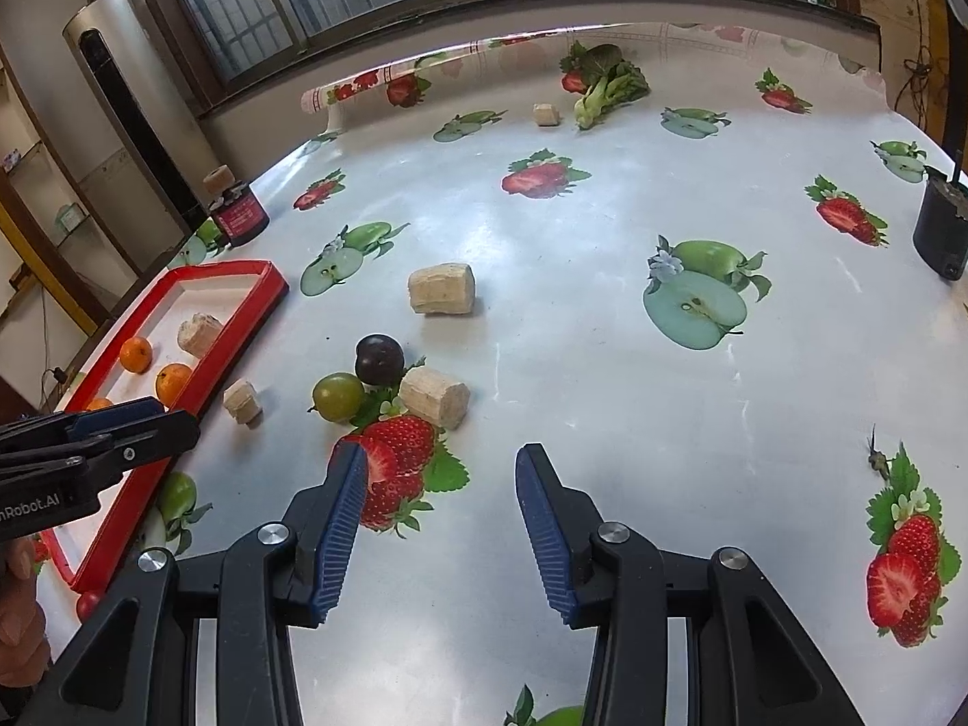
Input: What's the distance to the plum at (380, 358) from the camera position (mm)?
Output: 220
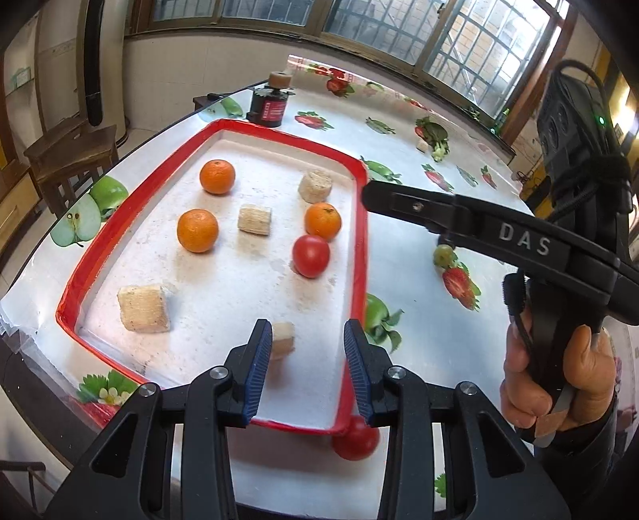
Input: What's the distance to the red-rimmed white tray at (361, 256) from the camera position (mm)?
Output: 206
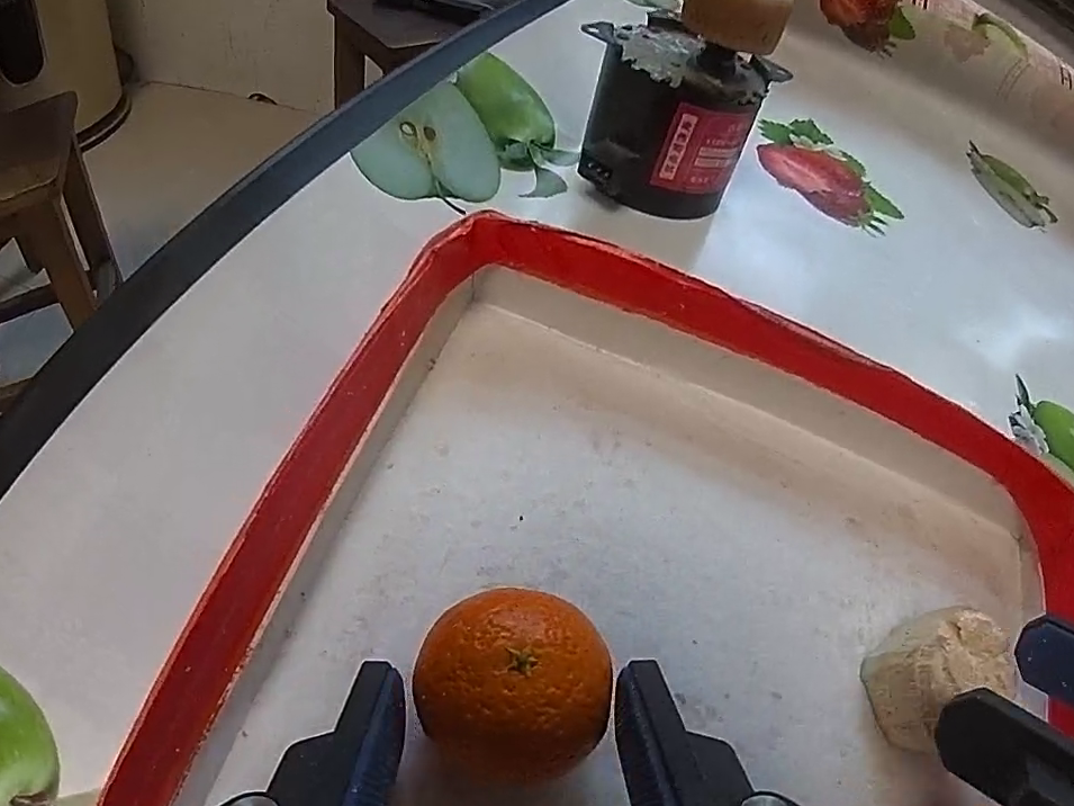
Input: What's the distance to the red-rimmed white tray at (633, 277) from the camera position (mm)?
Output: 169
